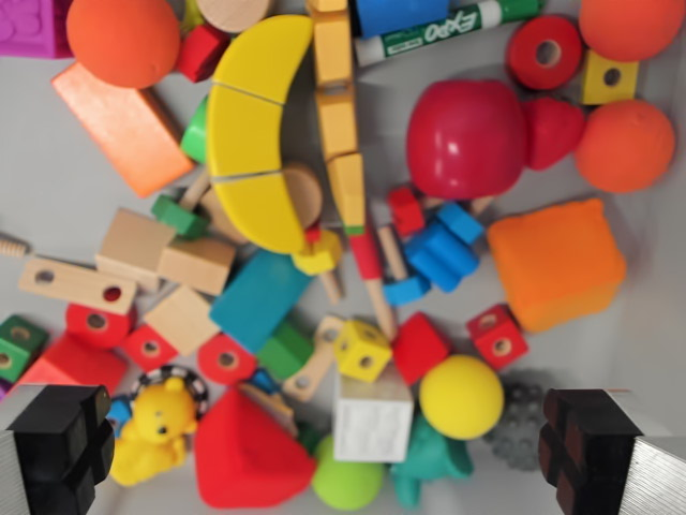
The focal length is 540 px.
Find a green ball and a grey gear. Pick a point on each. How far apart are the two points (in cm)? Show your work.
Green ball: at (347, 483), depth ≈ 42.6 cm
Grey gear: at (520, 413), depth ≈ 41.9 cm
Offset in the image plane ≈ 14.4 cm
Depth offset = 42.6 - 41.9 = 0.7 cm
Straight-line distance = sqrt(offset in the image plane^2 + depth offset^2) = sqrt(14.4^2 + 0.7^2) = 14.4 cm
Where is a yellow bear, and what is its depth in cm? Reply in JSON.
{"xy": [155, 429], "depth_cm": 41.4}
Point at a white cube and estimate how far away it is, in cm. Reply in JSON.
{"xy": [372, 418], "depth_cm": 40.8}
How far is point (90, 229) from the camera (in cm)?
39.8
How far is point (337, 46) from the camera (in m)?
0.318
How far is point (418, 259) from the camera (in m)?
0.382
